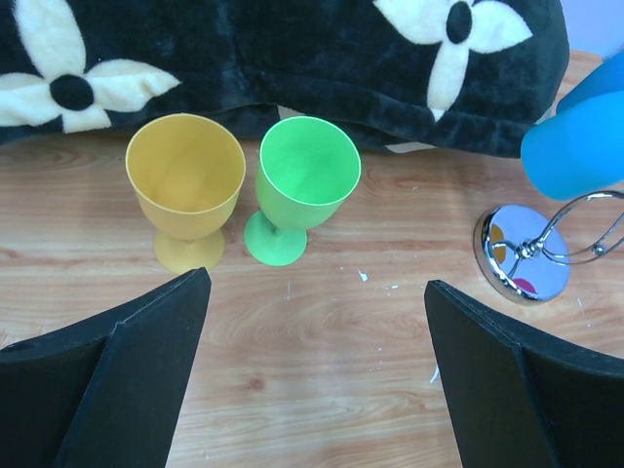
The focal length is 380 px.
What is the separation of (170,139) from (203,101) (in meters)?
0.07

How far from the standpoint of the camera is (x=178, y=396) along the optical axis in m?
0.12

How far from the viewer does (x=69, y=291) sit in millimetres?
372

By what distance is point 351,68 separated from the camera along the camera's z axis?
0.37 metres

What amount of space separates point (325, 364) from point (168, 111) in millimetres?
298

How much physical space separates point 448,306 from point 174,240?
35.2 centimetres

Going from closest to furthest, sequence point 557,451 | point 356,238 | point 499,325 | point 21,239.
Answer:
point 557,451, point 499,325, point 21,239, point 356,238

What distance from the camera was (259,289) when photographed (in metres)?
0.42

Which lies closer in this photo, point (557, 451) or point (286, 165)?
point (557, 451)

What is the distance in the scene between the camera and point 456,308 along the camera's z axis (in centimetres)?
11.6

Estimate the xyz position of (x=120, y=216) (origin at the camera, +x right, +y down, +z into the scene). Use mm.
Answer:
(-215, -22, 411)

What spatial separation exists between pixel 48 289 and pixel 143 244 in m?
0.10

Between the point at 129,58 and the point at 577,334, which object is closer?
the point at 129,58

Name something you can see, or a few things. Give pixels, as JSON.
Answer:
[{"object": "yellow glass", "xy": [185, 180]}, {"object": "green glass", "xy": [307, 185]}]

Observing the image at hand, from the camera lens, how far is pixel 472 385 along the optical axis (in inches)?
4.06

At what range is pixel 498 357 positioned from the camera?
89 millimetres

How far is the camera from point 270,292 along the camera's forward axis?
42.6 centimetres

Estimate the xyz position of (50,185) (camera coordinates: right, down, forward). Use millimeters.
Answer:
(-288, -55, 404)
